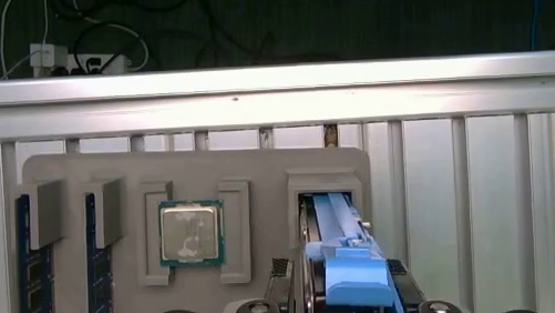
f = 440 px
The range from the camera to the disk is 17.3 centimetres.
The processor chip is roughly 3.6 centimetres across.
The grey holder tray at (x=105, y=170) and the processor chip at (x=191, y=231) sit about 6.5 centimetres from each other.
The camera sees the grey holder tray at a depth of 26.2 centimetres.
